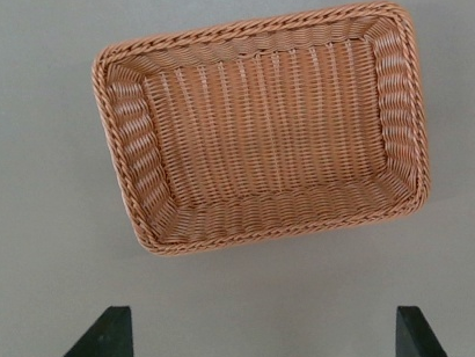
What's the straight-line gap from fingertip to the brown basket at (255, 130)?
approx. 15.4 in
